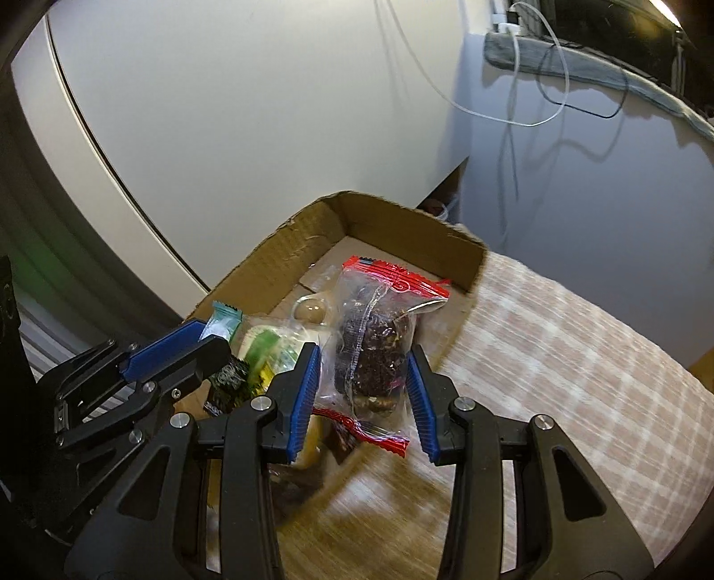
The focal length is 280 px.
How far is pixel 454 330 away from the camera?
6.58 inches

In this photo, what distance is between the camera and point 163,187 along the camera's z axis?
18.1 cm

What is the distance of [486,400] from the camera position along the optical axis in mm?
176

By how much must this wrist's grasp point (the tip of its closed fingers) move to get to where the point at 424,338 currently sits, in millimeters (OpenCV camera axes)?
(51, 9, 83)

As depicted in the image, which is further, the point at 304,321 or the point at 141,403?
the point at 304,321

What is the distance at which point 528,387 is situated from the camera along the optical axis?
17.2 centimetres

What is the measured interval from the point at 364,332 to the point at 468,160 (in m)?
0.674

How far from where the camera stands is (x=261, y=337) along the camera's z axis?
0.603 feet

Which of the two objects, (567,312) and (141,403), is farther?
(567,312)

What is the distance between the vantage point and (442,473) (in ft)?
0.499

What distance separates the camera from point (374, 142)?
1.160ft

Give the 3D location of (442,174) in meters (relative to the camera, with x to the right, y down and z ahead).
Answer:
(0.181, -0.233, 0.544)

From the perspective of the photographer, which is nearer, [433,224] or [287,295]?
[433,224]

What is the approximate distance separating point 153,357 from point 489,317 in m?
0.246

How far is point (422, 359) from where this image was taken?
10.2 centimetres

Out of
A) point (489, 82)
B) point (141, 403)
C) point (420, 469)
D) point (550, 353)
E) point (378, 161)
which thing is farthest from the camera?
point (489, 82)

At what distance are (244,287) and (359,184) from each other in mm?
224

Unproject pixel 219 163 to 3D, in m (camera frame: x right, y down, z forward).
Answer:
(-0.129, -0.109, 0.214)

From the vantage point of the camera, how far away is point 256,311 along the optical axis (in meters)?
0.253

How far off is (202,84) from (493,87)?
54.9 centimetres

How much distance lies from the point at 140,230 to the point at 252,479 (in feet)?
0.734

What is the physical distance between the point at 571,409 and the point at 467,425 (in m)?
0.168

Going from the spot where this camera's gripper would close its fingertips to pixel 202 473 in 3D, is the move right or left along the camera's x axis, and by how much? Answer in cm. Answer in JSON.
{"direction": "left", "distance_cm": 4.7}

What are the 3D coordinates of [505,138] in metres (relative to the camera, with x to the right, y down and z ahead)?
(0.333, -0.326, 0.498)

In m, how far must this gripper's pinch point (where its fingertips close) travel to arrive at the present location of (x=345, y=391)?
0.025

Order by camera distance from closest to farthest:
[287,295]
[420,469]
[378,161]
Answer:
[420,469] → [287,295] → [378,161]

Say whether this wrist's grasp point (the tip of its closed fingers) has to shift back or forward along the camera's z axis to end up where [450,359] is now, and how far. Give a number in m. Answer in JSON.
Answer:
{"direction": "forward", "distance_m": 0.074}
